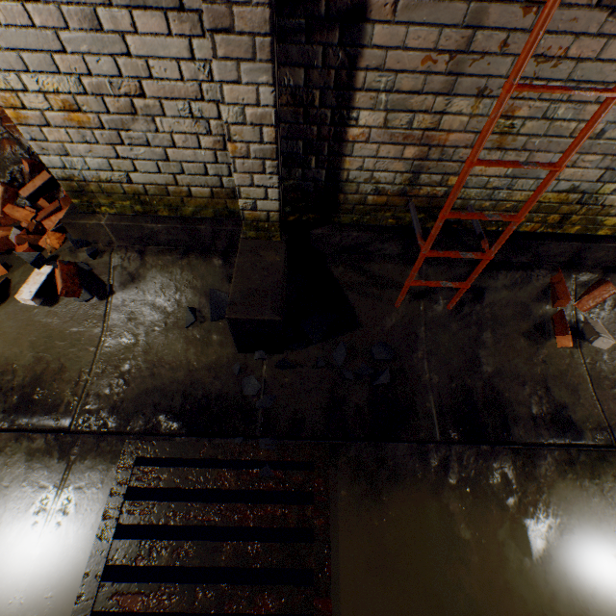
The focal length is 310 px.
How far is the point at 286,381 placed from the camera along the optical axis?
229cm

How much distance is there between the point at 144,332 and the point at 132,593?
159 centimetres

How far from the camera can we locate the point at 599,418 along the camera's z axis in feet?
7.39

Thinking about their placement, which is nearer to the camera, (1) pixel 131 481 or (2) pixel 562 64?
(2) pixel 562 64

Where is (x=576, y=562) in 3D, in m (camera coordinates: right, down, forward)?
(1.65, 1.57, 1.90)

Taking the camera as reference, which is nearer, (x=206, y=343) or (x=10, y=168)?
(x=206, y=343)

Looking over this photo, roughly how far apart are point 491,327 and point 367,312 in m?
1.01

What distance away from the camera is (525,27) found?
4.60 feet

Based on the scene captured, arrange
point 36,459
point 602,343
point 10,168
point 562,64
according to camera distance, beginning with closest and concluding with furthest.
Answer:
1. point 562,64
2. point 36,459
3. point 602,343
4. point 10,168

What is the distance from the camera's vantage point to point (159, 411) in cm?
216

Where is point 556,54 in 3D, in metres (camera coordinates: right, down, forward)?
(1.20, -1.22, 1.49)

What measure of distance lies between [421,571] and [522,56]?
2594mm

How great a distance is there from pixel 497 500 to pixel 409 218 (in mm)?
2056

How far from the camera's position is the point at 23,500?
1956 mm

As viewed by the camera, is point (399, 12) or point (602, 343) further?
point (602, 343)

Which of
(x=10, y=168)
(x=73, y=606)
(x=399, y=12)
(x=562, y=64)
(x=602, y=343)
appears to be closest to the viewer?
(x=399, y=12)

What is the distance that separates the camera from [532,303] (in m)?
2.53

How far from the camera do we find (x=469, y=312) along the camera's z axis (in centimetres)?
251

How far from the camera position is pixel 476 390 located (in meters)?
2.32

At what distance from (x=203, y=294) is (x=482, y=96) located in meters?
2.20

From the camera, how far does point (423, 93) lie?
1643 mm

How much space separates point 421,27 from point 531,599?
311 cm

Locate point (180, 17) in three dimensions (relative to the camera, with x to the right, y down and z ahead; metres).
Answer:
(-0.58, -1.32, 1.40)
